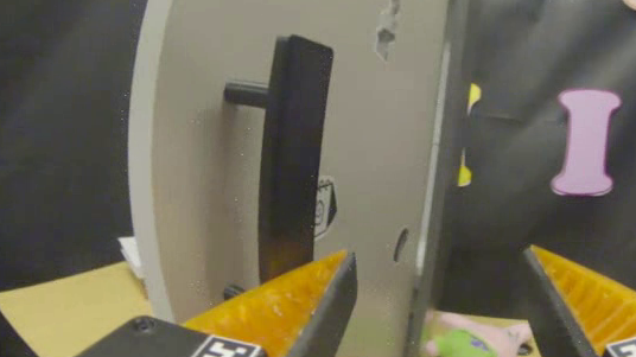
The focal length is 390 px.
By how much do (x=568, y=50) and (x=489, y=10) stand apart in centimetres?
22.2

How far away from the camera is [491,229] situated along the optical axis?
0.858 meters

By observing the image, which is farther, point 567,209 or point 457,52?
point 567,209

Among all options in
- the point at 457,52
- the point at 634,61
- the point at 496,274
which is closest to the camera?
the point at 457,52

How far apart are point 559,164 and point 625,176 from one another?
16.9 centimetres

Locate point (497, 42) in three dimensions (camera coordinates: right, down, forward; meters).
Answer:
(0.405, -0.358, 0.770)

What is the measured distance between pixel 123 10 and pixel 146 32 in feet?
4.127

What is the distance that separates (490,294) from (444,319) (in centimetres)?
26.0

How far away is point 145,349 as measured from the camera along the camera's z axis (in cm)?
9.2

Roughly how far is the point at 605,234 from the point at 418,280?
24.09 inches

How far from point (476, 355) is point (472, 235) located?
37.6 centimetres

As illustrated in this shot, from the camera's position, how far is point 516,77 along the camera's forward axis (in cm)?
77.1

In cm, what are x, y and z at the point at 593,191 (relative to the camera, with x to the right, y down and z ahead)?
(61.4, 5.9, 72.5)

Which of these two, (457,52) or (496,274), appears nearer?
(457,52)

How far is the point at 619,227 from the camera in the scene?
2.317 ft

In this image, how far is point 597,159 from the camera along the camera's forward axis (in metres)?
0.710

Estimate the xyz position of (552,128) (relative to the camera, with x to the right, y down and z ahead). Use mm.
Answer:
(522, -117, 752)

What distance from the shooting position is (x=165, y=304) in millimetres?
147

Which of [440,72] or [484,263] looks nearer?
[440,72]

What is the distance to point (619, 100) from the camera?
0.657 m

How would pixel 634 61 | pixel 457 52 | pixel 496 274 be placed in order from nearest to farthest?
1. pixel 457 52
2. pixel 634 61
3. pixel 496 274

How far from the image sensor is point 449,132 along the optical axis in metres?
0.385

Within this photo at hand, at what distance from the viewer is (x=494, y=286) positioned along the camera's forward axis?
2.886 feet
